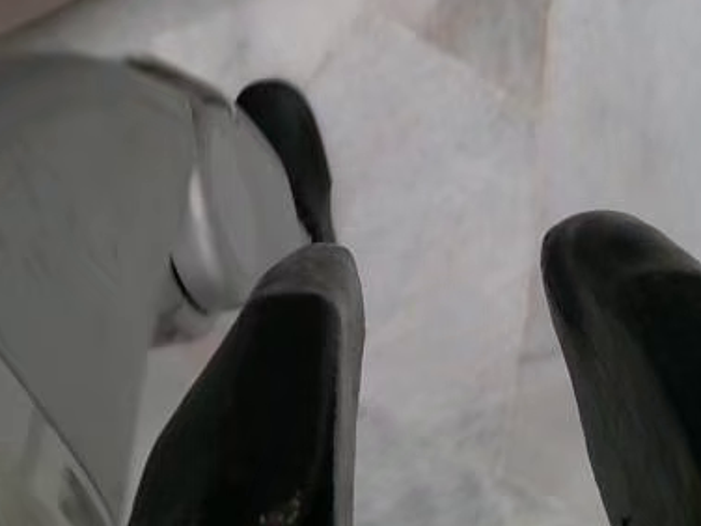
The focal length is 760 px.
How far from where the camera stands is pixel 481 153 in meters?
0.62

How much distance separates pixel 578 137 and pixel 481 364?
21.0cm

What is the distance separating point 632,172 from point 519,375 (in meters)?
0.20

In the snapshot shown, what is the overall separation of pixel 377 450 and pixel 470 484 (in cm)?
8.8

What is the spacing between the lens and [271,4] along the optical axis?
0.61 metres

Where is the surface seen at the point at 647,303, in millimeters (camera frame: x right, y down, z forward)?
(29, 4, 73)

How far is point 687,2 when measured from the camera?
61.8 cm

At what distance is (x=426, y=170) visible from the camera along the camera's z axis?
2.037 ft

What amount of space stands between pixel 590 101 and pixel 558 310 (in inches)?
22.43

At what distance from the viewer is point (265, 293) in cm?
7.7

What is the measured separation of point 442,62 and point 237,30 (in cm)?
17.2

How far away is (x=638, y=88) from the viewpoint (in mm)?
622

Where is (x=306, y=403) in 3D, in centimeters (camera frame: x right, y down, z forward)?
(-0.4, 1.2, 6.4)

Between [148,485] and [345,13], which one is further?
[345,13]

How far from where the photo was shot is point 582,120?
2.042 ft

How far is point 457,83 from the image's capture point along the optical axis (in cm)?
61.4

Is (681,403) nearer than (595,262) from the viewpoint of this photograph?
Yes

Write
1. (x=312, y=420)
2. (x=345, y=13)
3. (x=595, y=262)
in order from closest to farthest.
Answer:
1. (x=312, y=420)
2. (x=595, y=262)
3. (x=345, y=13)

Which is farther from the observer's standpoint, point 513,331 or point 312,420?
point 513,331

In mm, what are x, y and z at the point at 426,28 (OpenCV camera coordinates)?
(62, -194, 607)

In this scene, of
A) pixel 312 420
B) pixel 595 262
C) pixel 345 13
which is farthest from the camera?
pixel 345 13

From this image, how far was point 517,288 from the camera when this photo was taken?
0.64m

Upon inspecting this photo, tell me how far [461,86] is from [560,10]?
0.10 meters
